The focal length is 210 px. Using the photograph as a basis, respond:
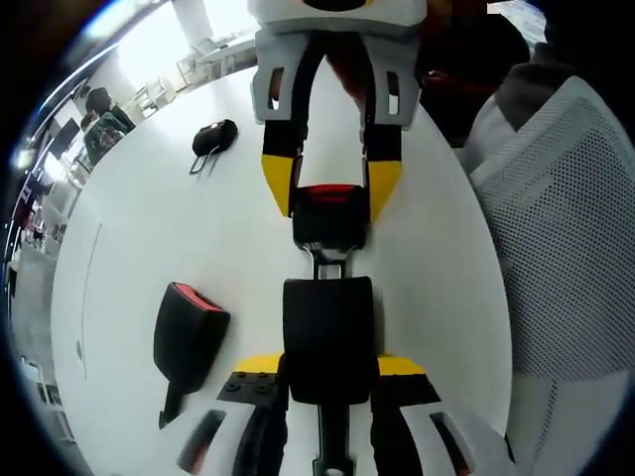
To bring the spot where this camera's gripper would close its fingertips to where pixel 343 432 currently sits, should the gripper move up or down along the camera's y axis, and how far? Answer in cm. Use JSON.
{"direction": "down", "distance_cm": 5.1}

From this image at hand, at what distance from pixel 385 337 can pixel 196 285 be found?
151 mm

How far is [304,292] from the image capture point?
0.111 metres

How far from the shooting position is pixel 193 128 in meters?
0.252

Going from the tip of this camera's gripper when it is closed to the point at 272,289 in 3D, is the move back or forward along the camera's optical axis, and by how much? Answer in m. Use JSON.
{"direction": "forward", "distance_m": 0.027}

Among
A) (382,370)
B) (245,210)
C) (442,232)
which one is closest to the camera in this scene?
(382,370)

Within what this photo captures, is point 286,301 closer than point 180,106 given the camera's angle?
Yes

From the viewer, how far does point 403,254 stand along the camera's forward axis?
143 mm

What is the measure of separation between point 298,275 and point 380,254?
5.9 cm

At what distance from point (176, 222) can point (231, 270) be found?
0.099 m

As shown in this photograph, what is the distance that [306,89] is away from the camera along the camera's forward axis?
9.8 centimetres

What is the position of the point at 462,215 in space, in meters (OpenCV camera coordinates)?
(0.114, -0.032, 0.149)

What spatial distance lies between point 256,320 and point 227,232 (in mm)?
79

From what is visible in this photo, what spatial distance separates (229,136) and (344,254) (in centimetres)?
20.2

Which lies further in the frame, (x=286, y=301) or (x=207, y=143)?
(x=207, y=143)

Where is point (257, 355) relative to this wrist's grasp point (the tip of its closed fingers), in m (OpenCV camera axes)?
(-0.052, 0.012, 0.011)

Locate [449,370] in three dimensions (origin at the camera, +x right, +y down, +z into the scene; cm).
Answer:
(8.4, 8.0, 11.0)

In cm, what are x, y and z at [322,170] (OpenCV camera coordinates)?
(-0.4, -7.5, 17.7)

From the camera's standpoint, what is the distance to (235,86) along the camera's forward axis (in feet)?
0.995

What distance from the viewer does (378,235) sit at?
150mm

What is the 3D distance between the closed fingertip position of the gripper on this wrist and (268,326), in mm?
48

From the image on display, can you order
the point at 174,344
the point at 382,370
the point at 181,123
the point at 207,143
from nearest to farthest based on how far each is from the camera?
the point at 382,370, the point at 174,344, the point at 207,143, the point at 181,123

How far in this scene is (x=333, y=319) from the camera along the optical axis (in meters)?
0.103

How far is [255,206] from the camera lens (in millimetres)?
170

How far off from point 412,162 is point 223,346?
22.5cm

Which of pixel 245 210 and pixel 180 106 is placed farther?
pixel 180 106

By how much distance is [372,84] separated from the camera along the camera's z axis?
3.44 inches
